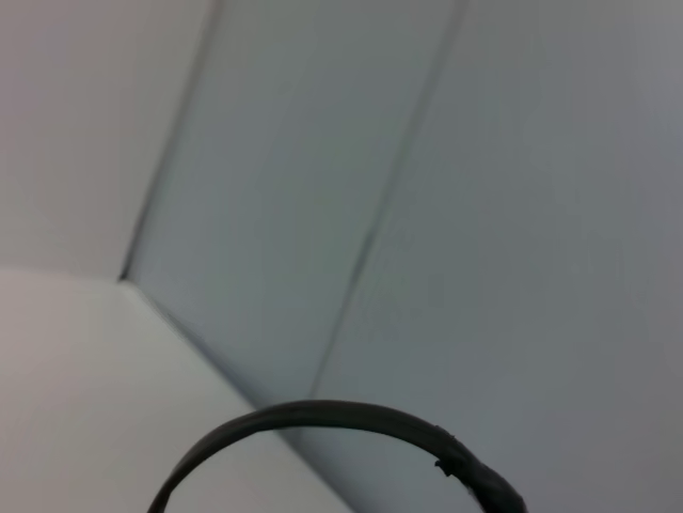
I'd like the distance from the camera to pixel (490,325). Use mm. 460 mm.
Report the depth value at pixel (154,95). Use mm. 797 mm.
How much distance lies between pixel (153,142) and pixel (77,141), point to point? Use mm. 92 mm.
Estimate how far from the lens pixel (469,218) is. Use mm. 484 mm.
